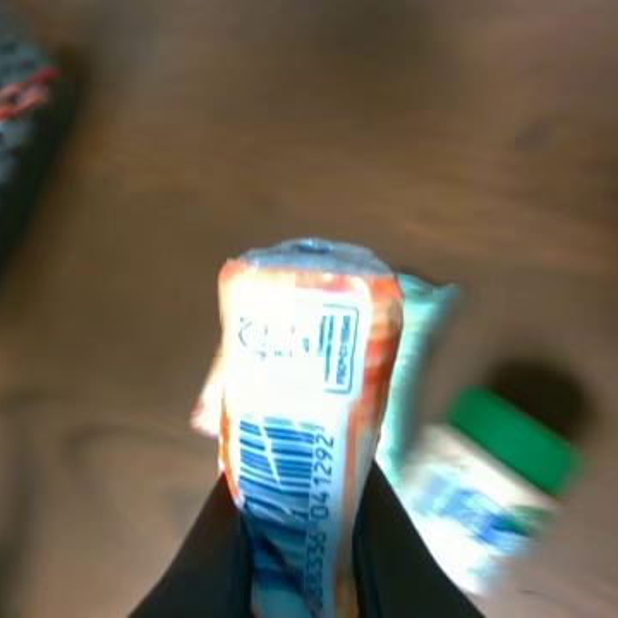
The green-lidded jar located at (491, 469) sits 0.254m from the camera.
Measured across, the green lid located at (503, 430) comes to 0.024m.
